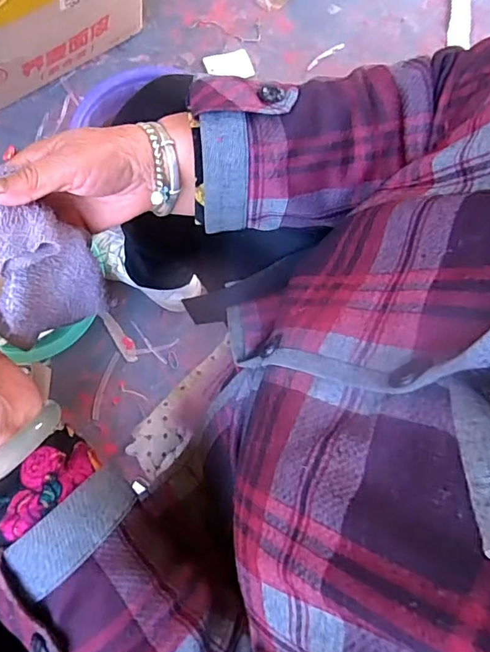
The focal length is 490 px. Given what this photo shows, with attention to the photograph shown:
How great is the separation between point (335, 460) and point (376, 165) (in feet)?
0.646

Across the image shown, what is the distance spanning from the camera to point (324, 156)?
322 millimetres

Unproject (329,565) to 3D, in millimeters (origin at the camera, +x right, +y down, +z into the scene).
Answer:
(27, 87, 210)

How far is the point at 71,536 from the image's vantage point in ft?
0.840

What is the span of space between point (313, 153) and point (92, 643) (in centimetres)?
30.2

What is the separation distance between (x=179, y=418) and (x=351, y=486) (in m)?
0.299

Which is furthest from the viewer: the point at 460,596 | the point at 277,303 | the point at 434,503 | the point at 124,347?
the point at 124,347

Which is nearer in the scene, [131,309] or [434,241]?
[434,241]

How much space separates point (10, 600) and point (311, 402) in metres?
0.181

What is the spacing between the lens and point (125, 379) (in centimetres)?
76.9

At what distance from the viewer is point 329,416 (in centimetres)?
24.5

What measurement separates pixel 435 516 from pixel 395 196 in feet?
0.573

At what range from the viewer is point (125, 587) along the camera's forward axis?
263 millimetres

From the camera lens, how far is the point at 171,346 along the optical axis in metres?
0.798

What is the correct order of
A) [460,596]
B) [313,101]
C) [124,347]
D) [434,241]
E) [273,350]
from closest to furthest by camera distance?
[460,596], [434,241], [273,350], [313,101], [124,347]

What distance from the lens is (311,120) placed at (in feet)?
1.044

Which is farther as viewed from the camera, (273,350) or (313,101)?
(313,101)

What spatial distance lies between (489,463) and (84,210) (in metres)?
0.257

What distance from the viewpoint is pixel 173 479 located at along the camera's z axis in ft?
1.384

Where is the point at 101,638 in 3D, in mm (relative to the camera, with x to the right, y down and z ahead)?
(-75, 152, 253)

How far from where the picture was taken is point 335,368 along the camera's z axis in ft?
0.809

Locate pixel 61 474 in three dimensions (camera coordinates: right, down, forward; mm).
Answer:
(-106, 82, 270)
